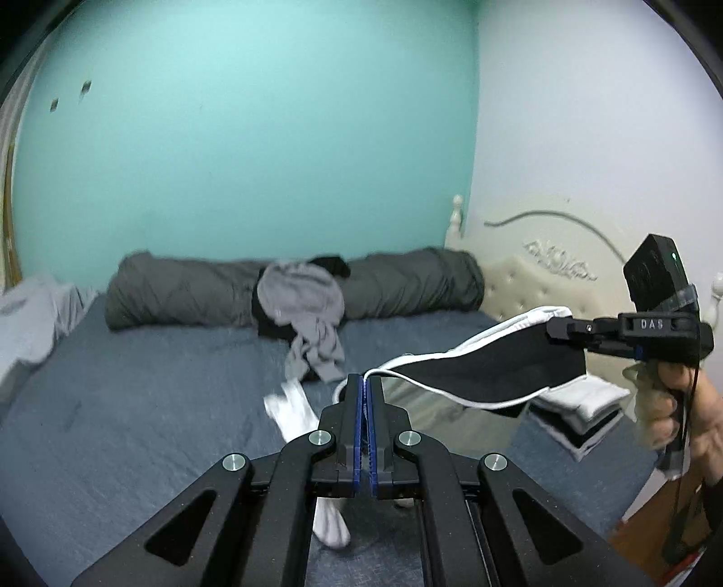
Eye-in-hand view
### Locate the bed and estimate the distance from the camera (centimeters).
[136, 407], 51.6 cm

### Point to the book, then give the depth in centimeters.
This photo doesn't show any book.

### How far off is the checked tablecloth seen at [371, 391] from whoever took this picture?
I don't see a checked tablecloth.

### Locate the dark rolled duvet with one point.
[181, 289]

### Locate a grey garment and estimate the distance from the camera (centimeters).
[312, 321], 97.7 cm

